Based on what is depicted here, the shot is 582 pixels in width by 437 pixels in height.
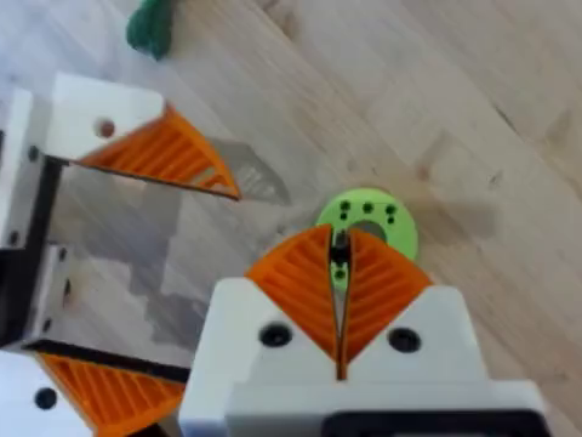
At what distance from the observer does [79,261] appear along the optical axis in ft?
1.38

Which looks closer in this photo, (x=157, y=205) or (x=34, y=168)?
(x=34, y=168)

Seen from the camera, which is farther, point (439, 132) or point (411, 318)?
point (439, 132)

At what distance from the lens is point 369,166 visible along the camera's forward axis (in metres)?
0.39

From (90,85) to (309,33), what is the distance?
0.22 metres

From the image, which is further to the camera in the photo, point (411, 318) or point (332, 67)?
point (332, 67)

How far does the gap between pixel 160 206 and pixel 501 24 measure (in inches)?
13.42

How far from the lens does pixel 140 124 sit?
22.5cm

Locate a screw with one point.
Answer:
(340, 248)

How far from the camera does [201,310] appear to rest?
412 mm

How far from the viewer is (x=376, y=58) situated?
382 mm

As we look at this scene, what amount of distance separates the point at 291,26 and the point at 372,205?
0.17 metres

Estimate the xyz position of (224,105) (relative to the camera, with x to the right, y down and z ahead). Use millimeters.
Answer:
(-58, -100, 397)

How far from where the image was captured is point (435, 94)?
38.0 cm

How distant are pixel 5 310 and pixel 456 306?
0.705 feet

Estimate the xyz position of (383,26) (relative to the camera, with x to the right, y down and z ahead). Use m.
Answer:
(0.081, -0.168, 0.379)

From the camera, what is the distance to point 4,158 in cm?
21.1

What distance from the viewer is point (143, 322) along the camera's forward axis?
0.42m
